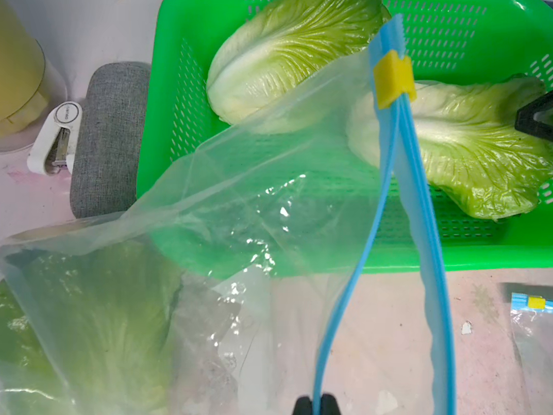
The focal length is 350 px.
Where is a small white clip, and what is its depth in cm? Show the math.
Pixel: (64, 118)
Edges: (38, 134), (77, 141)
Size in the image = √((77 - 38)² + (141 - 134)²) = 40 px
True size ≈ 3.8 cm
Distance = focal length · true size / size in the image = 350 · 3.8 / 40 = 33.2 cm
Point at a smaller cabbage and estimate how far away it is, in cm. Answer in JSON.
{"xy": [486, 163], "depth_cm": 27.3}
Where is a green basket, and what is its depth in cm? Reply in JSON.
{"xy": [483, 32], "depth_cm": 34.7}
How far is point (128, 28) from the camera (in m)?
0.392
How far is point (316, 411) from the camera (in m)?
0.085
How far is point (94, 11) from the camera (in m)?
0.394
